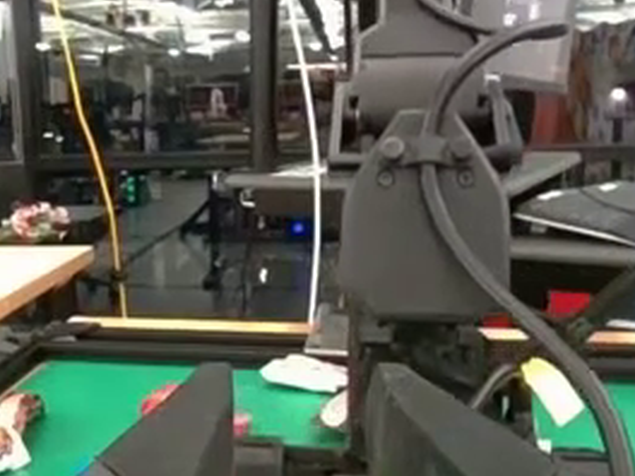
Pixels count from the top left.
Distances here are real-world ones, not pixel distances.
The segment joining the point at <32, 138> and the point at <282, 383> has a length of 296.4 centimetres.
In camera coordinates, the point at <265, 469> has a depth of 33.5 centimetres.
Of the point at <282, 383> and the point at <496, 215>, the one nearer the lens is the point at <496, 215>.
Of the point at <311, 426> and the point at <159, 51>, the lower depth value goes to the point at <311, 426>.
Seen from the camera, the point at <32, 138> lies at a depth of 334.8 centimetres.
Measured in 3D, the distance from the point at <496, 215> to the point at <159, 51> is 337.9 centimetres.
